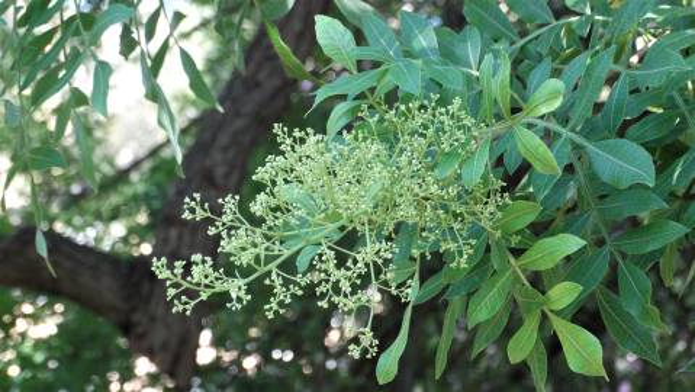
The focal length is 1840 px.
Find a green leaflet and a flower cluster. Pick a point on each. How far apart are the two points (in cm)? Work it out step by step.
Green leaflet: pixel (396, 346), depth ≈ 101.1 cm
Flower cluster: pixel (346, 215), depth ≈ 97.5 cm
Offset across the image ≈ 7.7 cm
Depth offset = 101.1 − 97.5 = 3.6 cm
Straight-line distance = √(offset across the image² + depth offset²) = √(7.7² + 3.6²) = 8.5 cm
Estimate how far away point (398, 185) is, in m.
0.966
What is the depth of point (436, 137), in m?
0.980
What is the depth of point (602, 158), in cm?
101.3
